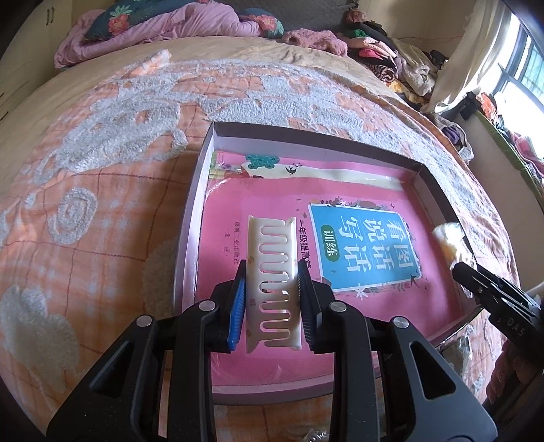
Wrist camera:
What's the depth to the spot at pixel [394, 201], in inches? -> Approximately 9 inches.
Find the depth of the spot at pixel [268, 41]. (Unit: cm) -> Approximately 86 centimetres.
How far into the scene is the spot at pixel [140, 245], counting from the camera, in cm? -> Approximately 14 centimetres.
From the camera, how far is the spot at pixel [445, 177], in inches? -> Approximately 13 inches.
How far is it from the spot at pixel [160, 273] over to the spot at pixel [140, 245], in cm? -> Approximately 3 centimetres.
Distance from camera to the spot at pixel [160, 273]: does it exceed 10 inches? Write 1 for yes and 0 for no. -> 0
